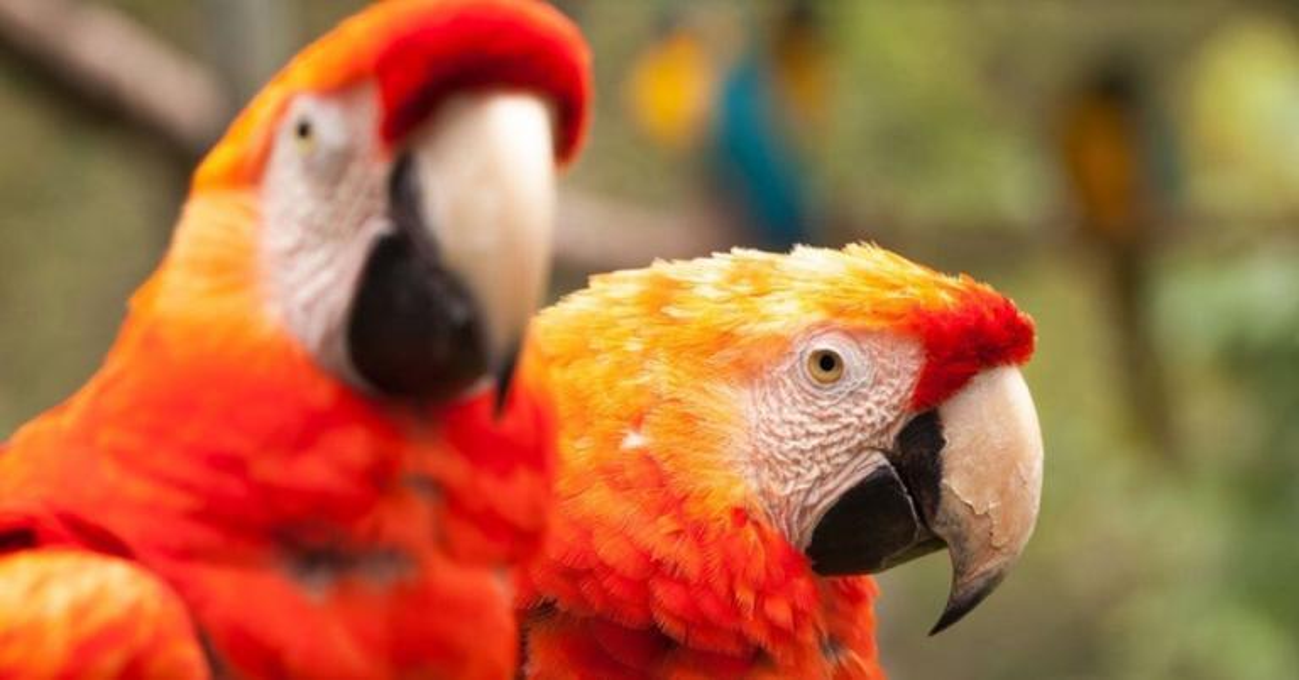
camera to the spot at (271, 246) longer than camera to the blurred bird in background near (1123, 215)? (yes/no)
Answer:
No.
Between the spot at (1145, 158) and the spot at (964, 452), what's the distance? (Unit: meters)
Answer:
2.89 m.
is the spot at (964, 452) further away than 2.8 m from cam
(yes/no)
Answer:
No.
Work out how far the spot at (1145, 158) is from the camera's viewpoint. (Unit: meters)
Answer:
4.81 m.
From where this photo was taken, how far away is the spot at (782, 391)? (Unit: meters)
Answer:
2.07 m.
